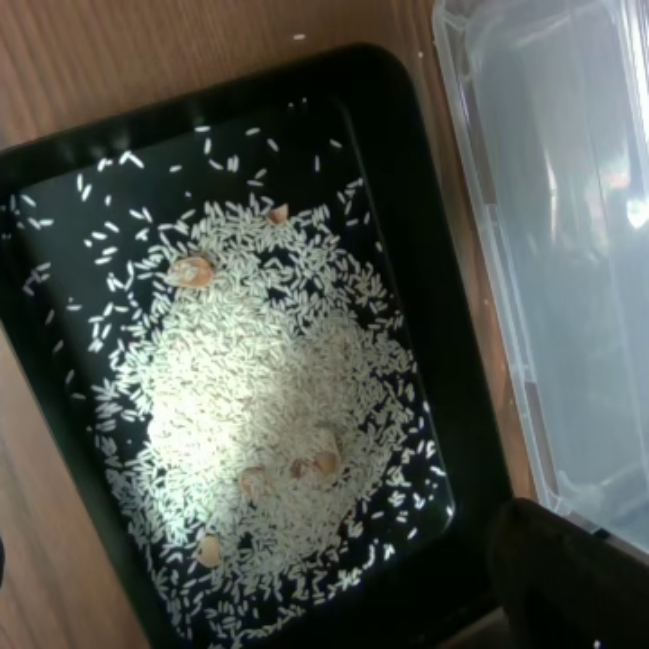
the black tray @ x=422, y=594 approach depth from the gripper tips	6.1in.
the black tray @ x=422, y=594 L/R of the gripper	Right.
